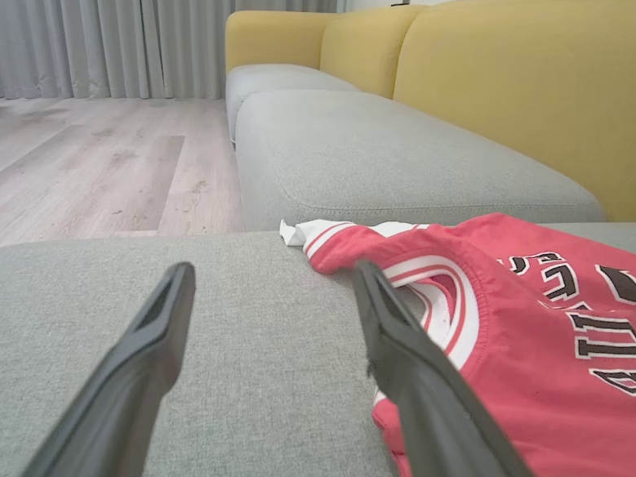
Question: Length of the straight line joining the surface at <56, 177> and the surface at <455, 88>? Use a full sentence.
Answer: Between the surface at <56, 177> and the surface at <455, 88>, the distance is 148 cm.

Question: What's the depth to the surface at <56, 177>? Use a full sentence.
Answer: Relative to the camera, the surface at <56, 177> sits at a depth of 149 cm.

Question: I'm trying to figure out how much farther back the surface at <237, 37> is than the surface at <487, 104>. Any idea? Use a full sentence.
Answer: The difference in camera distance, the surface at <237, 37> minus the surface at <487, 104>, is 150 cm.

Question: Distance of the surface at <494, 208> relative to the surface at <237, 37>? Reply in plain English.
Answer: Straight-line distance, the surface at <237, 37> to the surface at <494, 208>: 243 cm.

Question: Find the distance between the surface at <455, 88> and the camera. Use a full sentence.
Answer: The distance from the camera to the surface at <455, 88> is 120 cm.

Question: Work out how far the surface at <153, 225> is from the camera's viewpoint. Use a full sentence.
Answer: The camera's distance to the surface at <153, 225> comes out to 120 cm.

